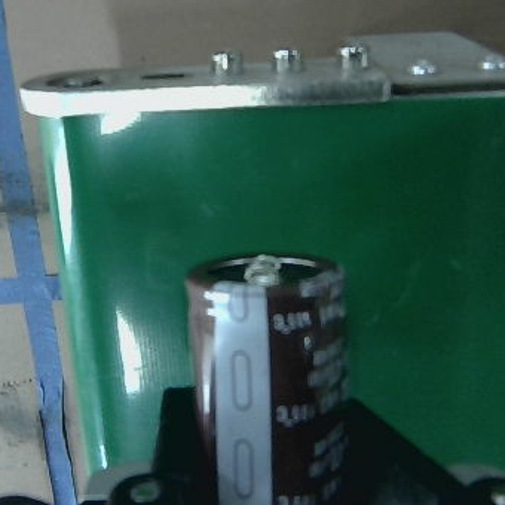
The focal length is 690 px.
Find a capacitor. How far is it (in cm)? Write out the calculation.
Position in the image: (265, 314)
Edges: (197, 399), (347, 393)
Size in the image = √((347 - 197)² + (399 - 393)²) = 150 px
Actual size ≈ 2.7 cm
Distance = focal length · actual size / size in the image = 690 · 2.7 / 150 = 12.4 cm
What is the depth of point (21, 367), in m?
0.257
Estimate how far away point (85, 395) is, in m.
0.178
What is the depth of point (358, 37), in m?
0.213
